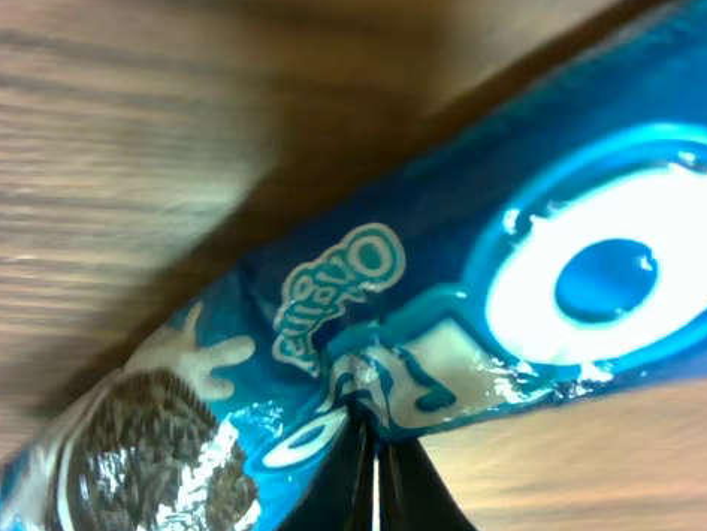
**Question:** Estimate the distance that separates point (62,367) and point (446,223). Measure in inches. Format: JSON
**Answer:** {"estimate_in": 4}

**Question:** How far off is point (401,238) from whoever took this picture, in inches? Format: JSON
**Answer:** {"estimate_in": 3}

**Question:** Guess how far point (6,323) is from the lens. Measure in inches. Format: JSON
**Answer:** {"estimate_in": 4}

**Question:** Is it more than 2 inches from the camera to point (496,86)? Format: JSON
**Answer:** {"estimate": true}

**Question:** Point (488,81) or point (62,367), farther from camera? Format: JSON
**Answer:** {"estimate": "point (62,367)"}

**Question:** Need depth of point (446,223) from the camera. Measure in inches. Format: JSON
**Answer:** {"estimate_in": 3}

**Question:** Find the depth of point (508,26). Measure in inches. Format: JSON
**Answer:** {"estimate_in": 3}

